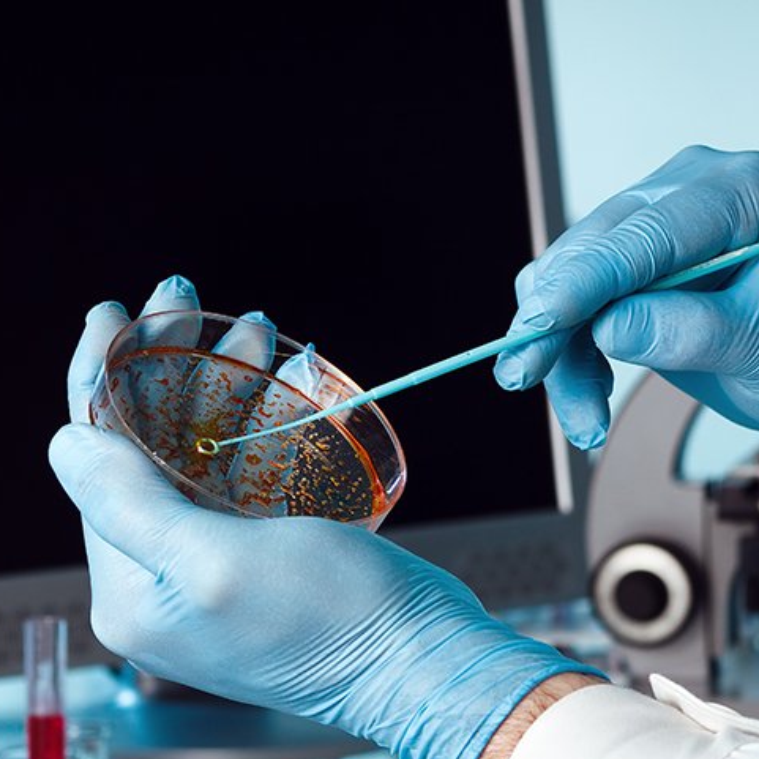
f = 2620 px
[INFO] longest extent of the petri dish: 0.103 metres.
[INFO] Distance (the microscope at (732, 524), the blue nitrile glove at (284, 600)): 0.491 metres.
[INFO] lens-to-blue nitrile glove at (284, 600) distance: 0.782 metres.
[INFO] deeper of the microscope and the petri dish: The microscope.
